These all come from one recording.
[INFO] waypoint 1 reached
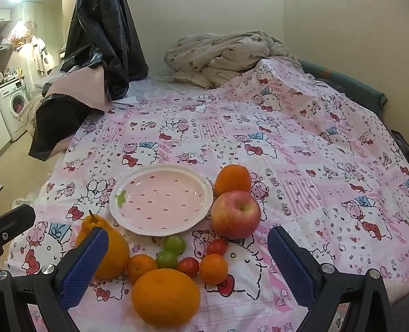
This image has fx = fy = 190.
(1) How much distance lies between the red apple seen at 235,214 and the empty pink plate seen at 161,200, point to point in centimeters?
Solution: 16.7 cm
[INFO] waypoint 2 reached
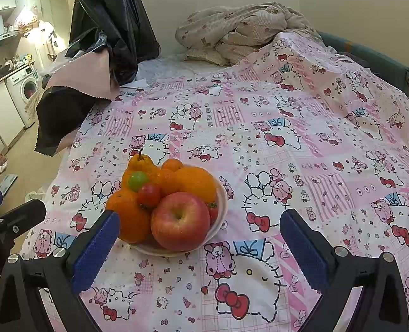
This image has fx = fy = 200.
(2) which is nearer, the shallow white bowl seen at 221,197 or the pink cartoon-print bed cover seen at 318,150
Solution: The shallow white bowl
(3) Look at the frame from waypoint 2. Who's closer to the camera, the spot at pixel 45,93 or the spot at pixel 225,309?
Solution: The spot at pixel 225,309
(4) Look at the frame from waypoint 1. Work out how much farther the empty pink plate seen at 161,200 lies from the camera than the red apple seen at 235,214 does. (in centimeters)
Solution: 10.0 cm
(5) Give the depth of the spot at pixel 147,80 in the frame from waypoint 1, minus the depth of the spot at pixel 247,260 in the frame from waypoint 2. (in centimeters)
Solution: 111.9 cm
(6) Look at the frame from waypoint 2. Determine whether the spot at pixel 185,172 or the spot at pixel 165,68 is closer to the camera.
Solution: The spot at pixel 185,172
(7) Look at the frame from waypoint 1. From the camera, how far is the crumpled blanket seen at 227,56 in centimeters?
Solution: 92.5 cm
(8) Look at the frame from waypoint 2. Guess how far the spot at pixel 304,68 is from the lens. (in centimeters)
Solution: 60.6 cm
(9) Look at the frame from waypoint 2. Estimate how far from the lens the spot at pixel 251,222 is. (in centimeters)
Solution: 31.1 cm
